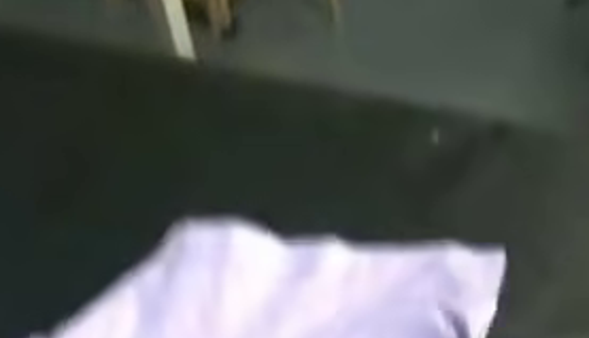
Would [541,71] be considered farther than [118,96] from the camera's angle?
Yes

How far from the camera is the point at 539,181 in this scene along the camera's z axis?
32.2 centimetres

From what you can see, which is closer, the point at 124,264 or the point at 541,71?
the point at 124,264

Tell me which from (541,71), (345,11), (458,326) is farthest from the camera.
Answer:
(345,11)

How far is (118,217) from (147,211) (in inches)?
0.53

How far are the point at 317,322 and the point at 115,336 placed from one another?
7.8 cm

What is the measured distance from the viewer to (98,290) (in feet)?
1.02

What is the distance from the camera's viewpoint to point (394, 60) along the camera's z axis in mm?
2008

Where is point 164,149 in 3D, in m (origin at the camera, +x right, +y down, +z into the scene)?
(-0.064, -0.009, 0.383)

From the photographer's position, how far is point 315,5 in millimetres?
2328

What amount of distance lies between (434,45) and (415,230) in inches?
71.39

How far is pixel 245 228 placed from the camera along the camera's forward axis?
318mm

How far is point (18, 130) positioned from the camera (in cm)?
41.4

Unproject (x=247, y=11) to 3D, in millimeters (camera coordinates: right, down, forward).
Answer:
(-135, -496, 2323)

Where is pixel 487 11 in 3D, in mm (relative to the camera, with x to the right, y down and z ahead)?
(611, -500, 2171)

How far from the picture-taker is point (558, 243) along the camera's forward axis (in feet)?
0.95

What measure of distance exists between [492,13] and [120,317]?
205.9 cm

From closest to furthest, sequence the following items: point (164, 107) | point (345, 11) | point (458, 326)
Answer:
point (458, 326) → point (164, 107) → point (345, 11)

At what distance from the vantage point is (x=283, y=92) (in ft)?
1.34

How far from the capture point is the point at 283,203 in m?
0.34

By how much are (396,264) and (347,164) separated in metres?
0.08

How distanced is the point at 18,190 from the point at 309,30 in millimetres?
1881

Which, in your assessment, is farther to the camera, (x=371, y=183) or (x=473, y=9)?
(x=473, y=9)
